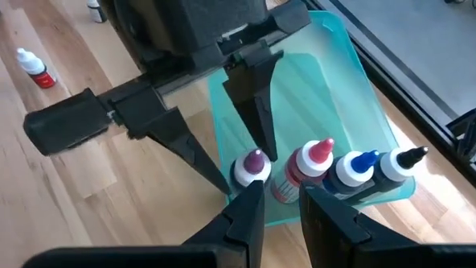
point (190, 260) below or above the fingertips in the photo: Below.
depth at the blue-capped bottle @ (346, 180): 214 mm.
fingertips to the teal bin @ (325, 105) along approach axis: 264 mm.
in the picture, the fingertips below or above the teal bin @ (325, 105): Below.
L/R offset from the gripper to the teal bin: Right by 80 mm.
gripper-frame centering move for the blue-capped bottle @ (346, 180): Right by 61 mm and down by 46 mm.
